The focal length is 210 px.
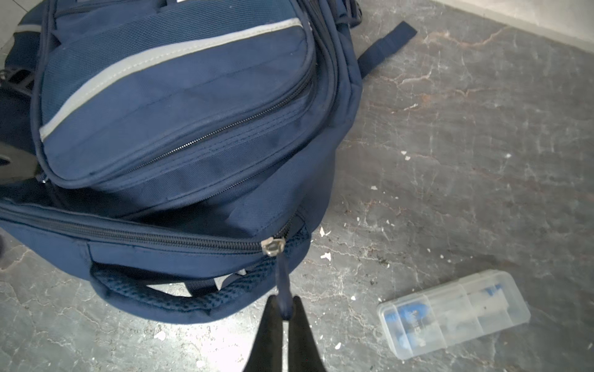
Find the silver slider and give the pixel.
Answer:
(273, 248)

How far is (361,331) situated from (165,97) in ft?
0.851

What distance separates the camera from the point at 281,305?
80mm

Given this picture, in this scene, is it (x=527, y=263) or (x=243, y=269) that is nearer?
(x=243, y=269)

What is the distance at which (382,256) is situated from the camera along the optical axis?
8.75 inches

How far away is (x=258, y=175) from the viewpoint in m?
0.149

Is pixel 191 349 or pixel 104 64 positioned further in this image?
pixel 191 349

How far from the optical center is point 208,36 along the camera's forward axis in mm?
147

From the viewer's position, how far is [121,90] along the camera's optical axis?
0.145 m

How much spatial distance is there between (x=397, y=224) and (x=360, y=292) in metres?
0.079

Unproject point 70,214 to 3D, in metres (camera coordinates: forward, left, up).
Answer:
(0.120, 0.124, -0.016)

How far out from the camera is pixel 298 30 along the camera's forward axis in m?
0.159

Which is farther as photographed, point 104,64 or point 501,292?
point 501,292

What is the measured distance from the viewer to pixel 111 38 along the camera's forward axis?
0.163m

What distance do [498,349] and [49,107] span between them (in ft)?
1.439

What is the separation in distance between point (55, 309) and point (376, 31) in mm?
515

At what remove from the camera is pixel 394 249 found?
0.222 meters

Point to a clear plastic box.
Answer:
(454, 312)

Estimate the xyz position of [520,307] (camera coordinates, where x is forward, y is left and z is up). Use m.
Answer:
(0.202, -0.227, -0.110)
